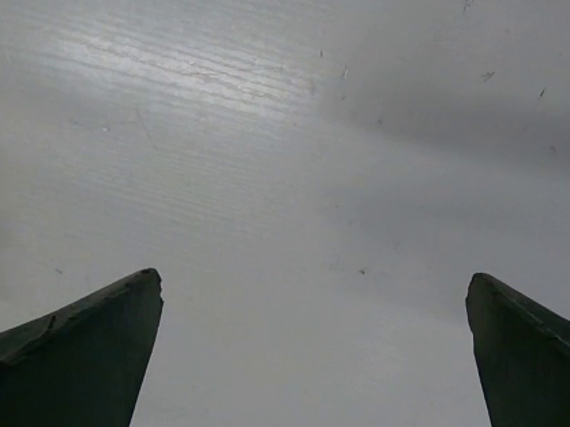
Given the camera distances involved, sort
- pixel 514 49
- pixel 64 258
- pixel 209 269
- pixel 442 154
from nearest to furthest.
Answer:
pixel 514 49, pixel 442 154, pixel 209 269, pixel 64 258

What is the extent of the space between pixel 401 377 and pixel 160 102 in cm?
17.1

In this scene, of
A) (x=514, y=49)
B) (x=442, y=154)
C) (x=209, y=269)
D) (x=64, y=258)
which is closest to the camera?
(x=514, y=49)

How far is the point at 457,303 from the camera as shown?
232 mm

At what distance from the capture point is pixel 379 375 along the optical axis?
10.44 inches

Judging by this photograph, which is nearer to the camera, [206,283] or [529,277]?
[529,277]

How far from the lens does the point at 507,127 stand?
19.0cm

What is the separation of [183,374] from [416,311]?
14.1cm

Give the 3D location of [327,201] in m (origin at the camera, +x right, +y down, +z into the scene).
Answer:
(0.018, -0.005, 0.227)

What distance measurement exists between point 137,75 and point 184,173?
0.045 m

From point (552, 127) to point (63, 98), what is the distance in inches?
7.91

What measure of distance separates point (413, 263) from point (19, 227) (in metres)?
0.200

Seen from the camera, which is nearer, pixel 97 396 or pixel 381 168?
pixel 97 396

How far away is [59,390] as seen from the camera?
99 millimetres

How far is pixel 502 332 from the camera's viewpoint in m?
0.113

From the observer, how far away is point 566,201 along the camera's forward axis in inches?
7.74

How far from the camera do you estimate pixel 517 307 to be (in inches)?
4.26

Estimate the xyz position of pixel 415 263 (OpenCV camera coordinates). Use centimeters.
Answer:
(5.7, 2.2, 22.9)

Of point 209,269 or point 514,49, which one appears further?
point 209,269

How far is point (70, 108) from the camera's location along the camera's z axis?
0.241 meters

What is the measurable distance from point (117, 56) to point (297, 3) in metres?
0.079

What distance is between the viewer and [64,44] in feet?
0.745

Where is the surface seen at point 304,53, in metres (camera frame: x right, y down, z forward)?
(0.008, -0.060, 0.200)
